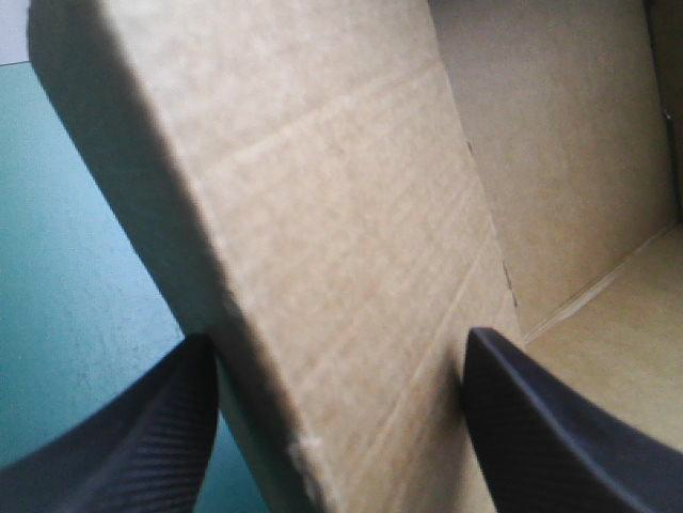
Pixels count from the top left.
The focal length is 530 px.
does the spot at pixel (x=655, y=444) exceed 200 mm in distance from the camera No.
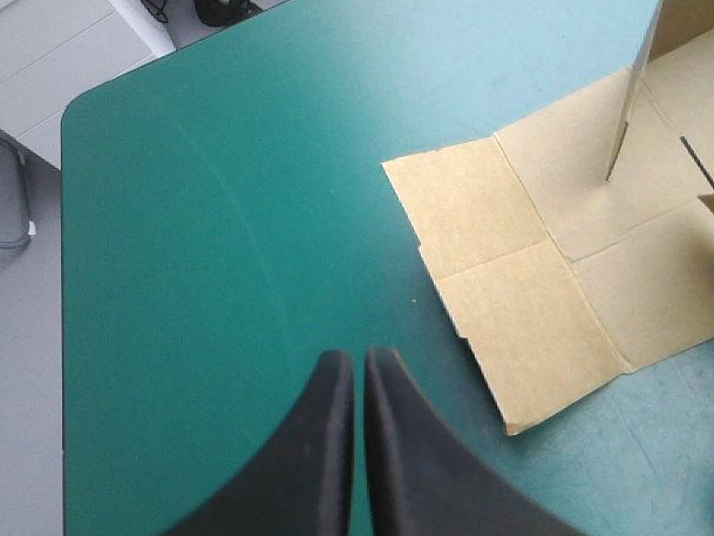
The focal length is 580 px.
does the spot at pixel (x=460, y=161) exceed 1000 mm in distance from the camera No.
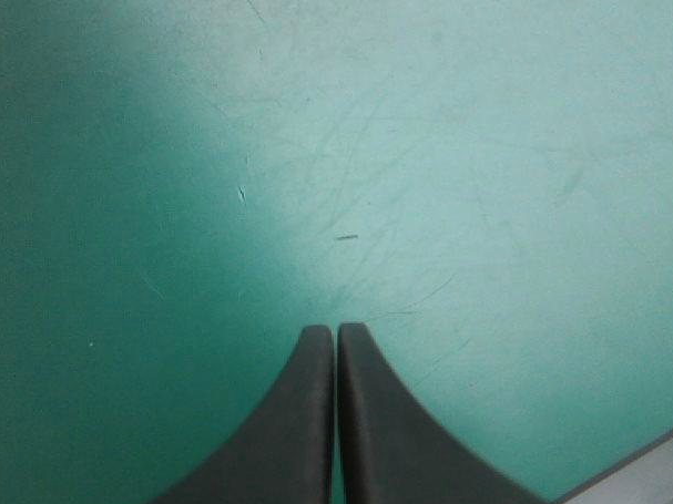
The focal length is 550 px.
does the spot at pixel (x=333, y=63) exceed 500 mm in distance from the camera No.
